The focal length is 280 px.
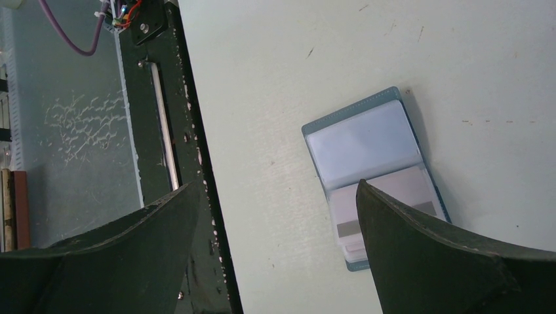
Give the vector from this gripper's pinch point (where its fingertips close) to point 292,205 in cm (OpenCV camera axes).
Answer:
(1.5, 3.7, 17.0)

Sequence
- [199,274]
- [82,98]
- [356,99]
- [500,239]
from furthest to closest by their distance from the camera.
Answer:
[82,98], [199,274], [356,99], [500,239]

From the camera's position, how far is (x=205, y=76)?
0.39 metres

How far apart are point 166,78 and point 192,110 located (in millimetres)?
72

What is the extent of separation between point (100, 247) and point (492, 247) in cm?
9.6

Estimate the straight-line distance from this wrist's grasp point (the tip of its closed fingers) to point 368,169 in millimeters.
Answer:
150

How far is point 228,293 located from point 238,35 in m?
0.33

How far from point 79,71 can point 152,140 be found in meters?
0.25

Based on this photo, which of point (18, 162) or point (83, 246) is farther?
point (18, 162)

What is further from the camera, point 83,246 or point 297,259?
point 297,259

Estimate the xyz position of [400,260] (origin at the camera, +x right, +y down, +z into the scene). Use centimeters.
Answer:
(4.1, 3.5, 9.5)

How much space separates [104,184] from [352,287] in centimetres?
41.4

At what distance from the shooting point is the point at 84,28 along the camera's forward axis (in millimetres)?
526

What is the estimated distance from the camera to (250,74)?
1.171ft

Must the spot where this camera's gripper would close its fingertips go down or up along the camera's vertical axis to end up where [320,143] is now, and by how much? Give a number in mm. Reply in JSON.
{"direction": "up", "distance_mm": 31}

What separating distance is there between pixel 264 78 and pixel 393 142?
0.17 meters

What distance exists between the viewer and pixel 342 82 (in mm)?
303

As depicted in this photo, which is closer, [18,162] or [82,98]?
[82,98]

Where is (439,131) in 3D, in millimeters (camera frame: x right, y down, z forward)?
(147, -24, 259)

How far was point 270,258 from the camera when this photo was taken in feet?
1.07

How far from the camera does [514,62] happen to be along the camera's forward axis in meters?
0.24

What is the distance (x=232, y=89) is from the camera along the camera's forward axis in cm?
36.7

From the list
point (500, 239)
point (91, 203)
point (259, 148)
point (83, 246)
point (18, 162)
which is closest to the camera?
point (83, 246)

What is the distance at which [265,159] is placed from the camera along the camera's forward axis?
0.34 meters

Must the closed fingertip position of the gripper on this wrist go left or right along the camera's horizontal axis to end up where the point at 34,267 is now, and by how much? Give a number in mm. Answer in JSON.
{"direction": "left", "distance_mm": 41}

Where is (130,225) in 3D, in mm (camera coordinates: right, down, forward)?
(-47, 21, 88)

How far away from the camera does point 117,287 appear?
0.239 feet
